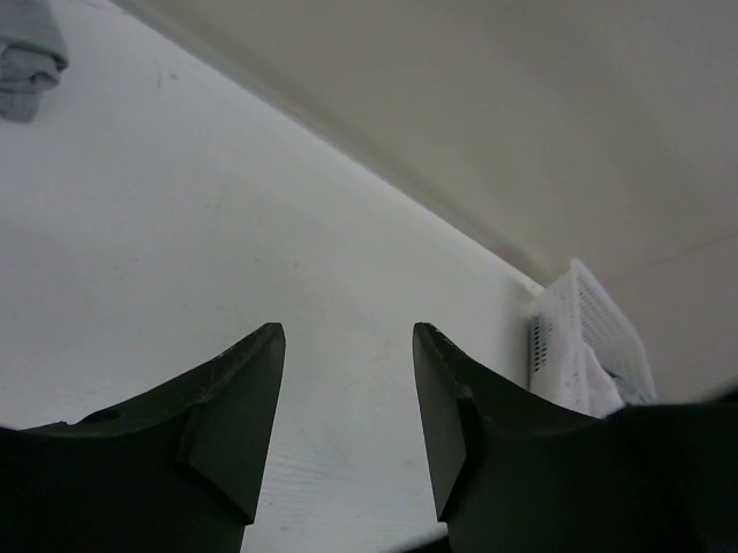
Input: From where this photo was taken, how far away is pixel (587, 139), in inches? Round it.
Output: approximately 23 inches
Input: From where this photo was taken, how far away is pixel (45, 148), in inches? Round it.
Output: approximately 13 inches
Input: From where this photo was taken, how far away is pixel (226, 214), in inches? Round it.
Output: approximately 16 inches
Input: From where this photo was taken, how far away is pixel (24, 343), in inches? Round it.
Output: approximately 11 inches
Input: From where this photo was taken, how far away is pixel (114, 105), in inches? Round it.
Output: approximately 15 inches
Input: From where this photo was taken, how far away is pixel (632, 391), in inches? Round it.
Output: approximately 29 inches
